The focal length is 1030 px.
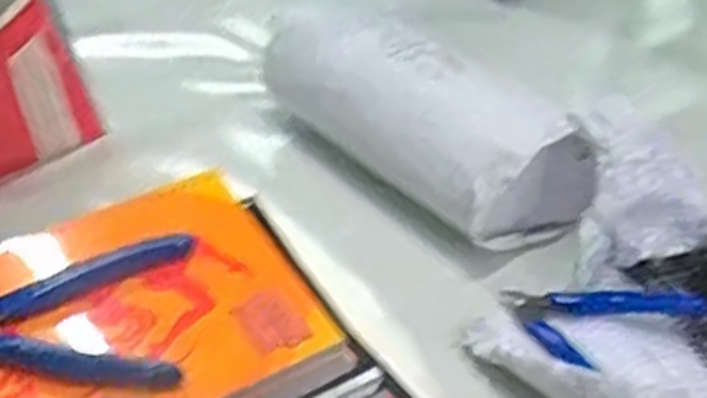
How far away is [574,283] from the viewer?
60.8 cm

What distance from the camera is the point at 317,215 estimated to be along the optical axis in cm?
74.2

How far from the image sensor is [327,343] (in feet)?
1.44

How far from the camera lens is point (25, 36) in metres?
0.73

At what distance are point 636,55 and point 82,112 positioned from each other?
0.45 metres

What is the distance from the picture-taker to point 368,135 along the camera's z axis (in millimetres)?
722

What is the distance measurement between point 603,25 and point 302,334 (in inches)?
21.18

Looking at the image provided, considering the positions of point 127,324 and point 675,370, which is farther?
point 675,370

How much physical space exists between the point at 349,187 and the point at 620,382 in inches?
9.75

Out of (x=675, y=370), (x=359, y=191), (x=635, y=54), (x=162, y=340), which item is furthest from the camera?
(x=635, y=54)

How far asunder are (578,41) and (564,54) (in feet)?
0.06

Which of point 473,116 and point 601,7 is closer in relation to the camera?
point 473,116

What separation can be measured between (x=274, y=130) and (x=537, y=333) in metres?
0.28

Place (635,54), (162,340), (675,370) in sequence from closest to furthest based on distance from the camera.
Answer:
(162,340) → (675,370) → (635,54)

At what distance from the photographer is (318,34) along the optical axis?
2.400 feet

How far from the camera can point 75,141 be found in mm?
787

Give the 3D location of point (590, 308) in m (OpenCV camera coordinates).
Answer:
(0.140, 0.065, 0.604)

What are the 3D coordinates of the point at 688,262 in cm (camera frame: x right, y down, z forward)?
(20.6, 3.9, 62.7)

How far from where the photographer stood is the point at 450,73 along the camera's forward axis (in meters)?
0.68

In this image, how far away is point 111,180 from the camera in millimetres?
761

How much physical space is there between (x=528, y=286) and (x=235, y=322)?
235 mm

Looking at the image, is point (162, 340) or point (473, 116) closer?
point (162, 340)

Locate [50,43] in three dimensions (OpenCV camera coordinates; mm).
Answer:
(-215, -110, 752)
